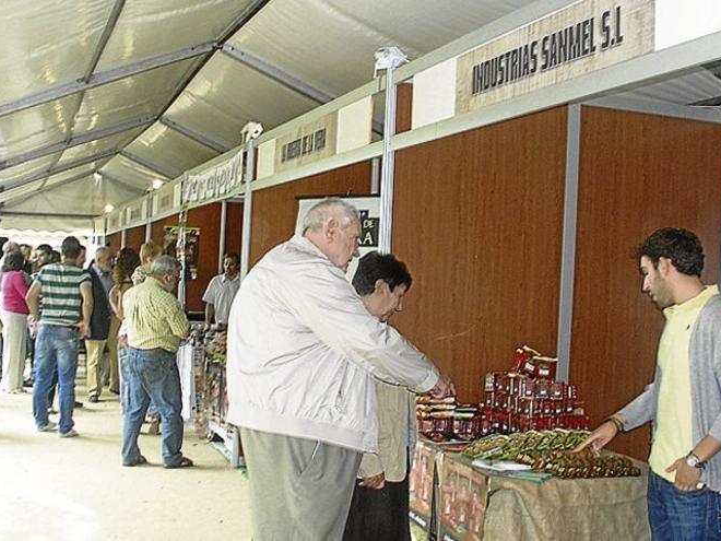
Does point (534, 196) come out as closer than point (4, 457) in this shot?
Yes

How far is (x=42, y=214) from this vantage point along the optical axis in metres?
18.9

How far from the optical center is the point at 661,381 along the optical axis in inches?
115

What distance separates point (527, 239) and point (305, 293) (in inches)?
62.7

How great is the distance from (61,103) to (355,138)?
4.93m

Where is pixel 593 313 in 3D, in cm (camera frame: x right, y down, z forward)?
(103, 19, 387)

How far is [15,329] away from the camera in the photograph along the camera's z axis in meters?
9.54

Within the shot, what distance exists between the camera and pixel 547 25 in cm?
283

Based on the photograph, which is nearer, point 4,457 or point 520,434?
point 520,434

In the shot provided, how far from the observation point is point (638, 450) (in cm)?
408

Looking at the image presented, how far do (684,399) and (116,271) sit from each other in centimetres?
619

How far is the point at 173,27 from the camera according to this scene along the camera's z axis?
6.32 meters

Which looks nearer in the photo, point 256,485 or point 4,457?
point 256,485

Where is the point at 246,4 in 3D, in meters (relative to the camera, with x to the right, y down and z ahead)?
(-0.81, -1.88, 6.22)

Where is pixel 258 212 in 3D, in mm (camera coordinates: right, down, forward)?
(-732, -415, 6288)

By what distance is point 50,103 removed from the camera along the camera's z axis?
26.6ft

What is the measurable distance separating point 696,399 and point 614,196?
1.42 metres

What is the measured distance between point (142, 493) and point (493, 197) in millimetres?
3032

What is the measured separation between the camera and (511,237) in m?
4.13

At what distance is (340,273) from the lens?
2886mm

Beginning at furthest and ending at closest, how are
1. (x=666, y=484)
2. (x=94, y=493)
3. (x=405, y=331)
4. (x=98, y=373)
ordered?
(x=98, y=373) > (x=94, y=493) > (x=405, y=331) > (x=666, y=484)

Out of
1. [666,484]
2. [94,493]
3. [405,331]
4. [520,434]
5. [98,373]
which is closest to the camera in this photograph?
[666,484]

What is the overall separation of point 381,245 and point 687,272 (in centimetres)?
165
